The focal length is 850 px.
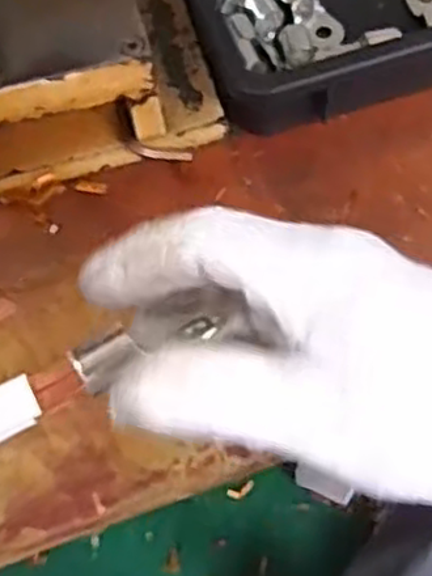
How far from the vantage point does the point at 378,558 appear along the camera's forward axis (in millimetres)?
587

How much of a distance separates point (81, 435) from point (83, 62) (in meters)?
0.17

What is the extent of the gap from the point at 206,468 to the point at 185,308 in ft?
0.38

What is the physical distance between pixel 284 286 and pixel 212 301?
0.154ft

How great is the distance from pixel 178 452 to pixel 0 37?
0.691 ft

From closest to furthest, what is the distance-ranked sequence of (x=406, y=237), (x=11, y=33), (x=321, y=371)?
1. (x=321, y=371)
2. (x=11, y=33)
3. (x=406, y=237)

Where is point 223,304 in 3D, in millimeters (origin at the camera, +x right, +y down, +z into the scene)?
(3, 5, 306)

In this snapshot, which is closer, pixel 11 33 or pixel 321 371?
pixel 321 371

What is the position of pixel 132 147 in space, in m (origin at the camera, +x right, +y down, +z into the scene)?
(-0.045, -0.076, 0.456)

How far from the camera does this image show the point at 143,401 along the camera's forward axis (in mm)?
250

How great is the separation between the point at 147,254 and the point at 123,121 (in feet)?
0.62

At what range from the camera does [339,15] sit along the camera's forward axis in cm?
49.8

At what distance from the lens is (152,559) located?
3.585 feet

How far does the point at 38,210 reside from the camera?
453 mm

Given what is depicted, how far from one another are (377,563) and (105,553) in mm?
587

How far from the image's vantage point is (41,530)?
0.39 metres

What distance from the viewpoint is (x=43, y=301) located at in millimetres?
439

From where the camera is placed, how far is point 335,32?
0.49 metres

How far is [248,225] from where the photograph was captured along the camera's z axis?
0.893 ft

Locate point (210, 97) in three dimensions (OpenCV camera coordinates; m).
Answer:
(-0.003, -0.106, 0.465)

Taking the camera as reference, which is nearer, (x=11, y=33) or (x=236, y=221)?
(x=236, y=221)

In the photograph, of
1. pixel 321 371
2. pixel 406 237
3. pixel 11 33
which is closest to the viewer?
pixel 321 371

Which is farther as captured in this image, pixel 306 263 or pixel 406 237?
pixel 406 237
